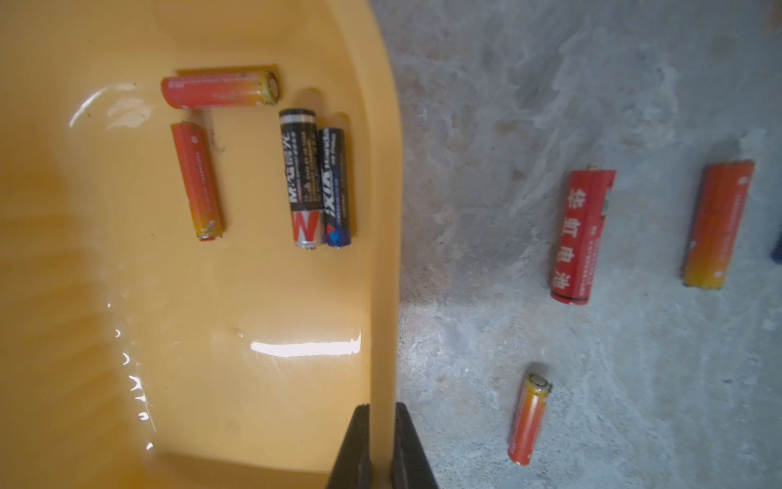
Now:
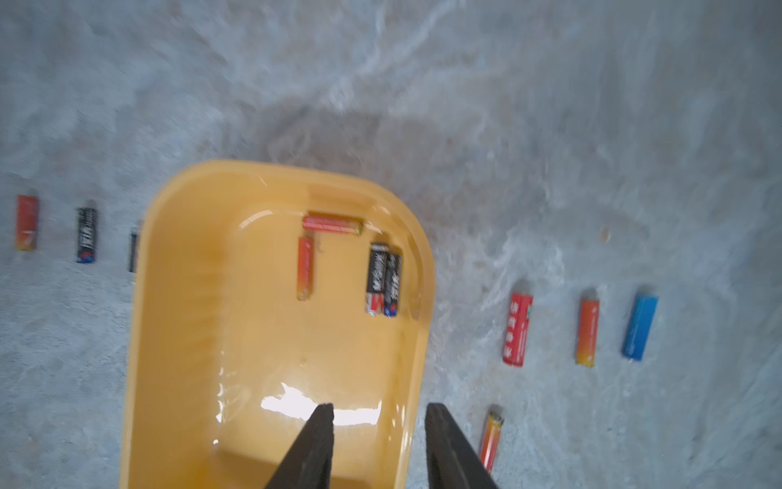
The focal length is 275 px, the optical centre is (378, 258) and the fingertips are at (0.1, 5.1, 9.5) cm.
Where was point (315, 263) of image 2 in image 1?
[216, 171]
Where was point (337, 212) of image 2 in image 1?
[229, 64]
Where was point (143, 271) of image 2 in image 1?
out of view
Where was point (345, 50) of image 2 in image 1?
out of view
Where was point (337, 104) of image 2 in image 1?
out of view
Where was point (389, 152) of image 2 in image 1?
out of view
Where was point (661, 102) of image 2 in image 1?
out of view
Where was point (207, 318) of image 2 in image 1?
[75, 286]
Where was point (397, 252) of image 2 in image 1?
[338, 123]
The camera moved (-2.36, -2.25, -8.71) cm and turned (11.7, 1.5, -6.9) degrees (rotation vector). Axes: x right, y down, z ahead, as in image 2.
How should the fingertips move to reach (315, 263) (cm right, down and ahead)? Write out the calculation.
Same point in image 1: (216, 171)
Lens distortion: small
Corrected for the turn = (216, 171) rotated by (-11.7, -1.5, 6.9) degrees = (222, 211)
Parallax in x = 222 - 315 = -93 px
Pixels from centre = 222 - 378 = -156 px
Depth = (focal length * move right - pixels from centre * move ahead) / parallax = (275 * (-2.36) - (-156) * (-8.71)) / (-93) = (-649 - 1358.76) / (-93) = -2007.76 / (-93) = 21.6 cm
Right of the camera = (x - centre x) * depth / focal length = (315 - 378) * 21.6 / 275 = -4.9 cm
Down from the camera = (y - centre y) * depth / focal length = (263 - 258) * 21.6 / 275 = 0.4 cm
From the fingertips = (right, down, depth) - fingertips = (-4.9, 0.4, 21.6) - (0.1, 5.1, 9.5) = (-5.0, -4.7, 12.1) cm
Is that point where the fingertips would close? no
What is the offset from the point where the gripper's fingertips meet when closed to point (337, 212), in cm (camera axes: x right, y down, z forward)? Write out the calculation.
Same point in image 1: (229, 64)
Lens distortion: small
Corrected for the turn = (229, 64) rotated by (-11.7, -1.5, 6.9) degrees = (256, 122)
Parallax in y = 122 - 212 = -90 px
Pixels from centre = 122 - 258 = -136 px
Depth = (focal length * move down - pixels from centre * move ahead) / parallax = (275 * (-2.25) - (-136) * (-8.71)) / (-90) = (-618.75 - 1184.56) / (-90) = -1803.31 / (-90) = 20.0 cm
Right of the camera ~ -3.0 cm
Down from the camera ~ -3.1 cm
From the fingertips = (right, down, depth) - fingertips = (-3.0, -3.1, 20.0) - (0.1, 5.1, 9.5) = (-3.1, -8.2, 10.5) cm
Is that point where the fingertips would close? no
